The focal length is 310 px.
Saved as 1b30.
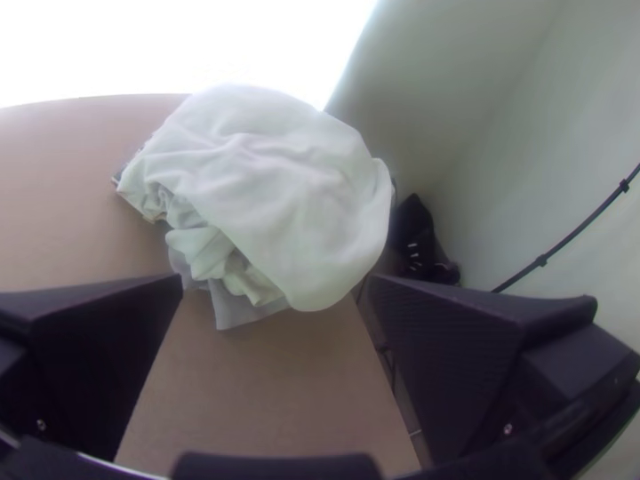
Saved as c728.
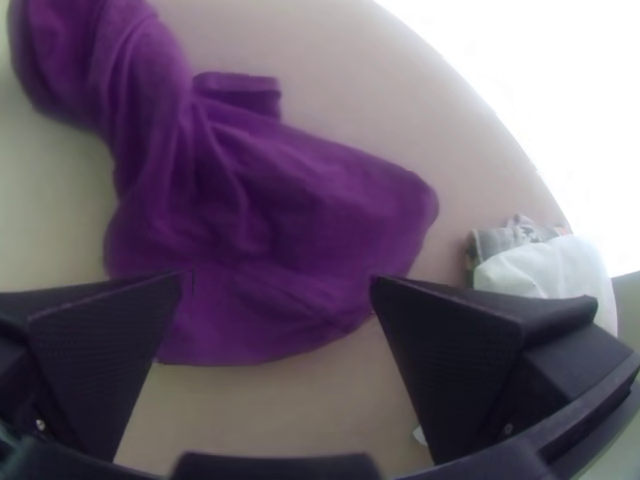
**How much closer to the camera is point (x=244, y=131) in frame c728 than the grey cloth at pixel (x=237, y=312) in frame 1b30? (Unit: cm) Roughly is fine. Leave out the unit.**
10

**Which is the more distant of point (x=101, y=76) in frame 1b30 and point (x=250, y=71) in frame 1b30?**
point (x=250, y=71) in frame 1b30

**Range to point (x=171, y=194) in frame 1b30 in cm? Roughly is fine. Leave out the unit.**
25

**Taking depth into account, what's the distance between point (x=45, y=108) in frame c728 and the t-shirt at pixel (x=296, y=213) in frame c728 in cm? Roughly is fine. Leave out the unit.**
30

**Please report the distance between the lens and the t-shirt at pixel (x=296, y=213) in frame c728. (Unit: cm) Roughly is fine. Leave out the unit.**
22

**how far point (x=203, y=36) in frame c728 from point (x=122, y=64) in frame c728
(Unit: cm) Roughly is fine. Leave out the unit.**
16

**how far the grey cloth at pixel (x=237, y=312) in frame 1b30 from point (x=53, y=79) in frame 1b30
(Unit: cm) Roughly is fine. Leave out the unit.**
73

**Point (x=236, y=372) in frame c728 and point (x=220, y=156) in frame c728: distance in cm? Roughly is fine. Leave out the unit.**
18

